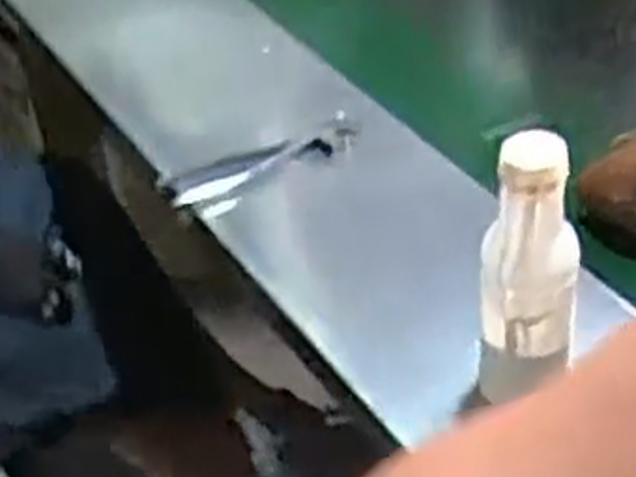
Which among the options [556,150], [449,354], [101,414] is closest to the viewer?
[556,150]

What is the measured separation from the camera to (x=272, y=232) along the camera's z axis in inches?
42.93

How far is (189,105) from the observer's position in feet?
5.506

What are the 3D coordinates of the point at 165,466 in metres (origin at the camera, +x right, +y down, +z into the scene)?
(-0.176, 0.263, 1.443)

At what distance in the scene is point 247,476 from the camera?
149.4cm

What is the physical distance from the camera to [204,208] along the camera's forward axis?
111.9cm

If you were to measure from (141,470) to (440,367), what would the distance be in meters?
0.526

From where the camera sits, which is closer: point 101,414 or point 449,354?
point 449,354

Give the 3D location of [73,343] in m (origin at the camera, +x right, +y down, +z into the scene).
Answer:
(-0.259, 0.111, 1.336)

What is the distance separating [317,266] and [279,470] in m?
0.507

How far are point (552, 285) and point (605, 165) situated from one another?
0.881ft

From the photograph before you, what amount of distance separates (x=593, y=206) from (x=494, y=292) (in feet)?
0.875

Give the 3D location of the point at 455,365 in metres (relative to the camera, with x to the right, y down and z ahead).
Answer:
(0.113, 0.105, 1.035)

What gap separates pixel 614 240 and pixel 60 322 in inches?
23.07

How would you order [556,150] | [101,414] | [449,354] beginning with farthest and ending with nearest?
[101,414] → [449,354] → [556,150]

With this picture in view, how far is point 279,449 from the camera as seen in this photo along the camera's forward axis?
4.879 feet

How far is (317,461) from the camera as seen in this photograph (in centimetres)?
152.1

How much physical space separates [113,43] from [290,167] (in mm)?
712

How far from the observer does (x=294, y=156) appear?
1.141 meters

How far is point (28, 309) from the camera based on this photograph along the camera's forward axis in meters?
1.291

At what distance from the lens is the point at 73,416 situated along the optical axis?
133.9 cm

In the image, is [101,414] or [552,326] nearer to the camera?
[552,326]
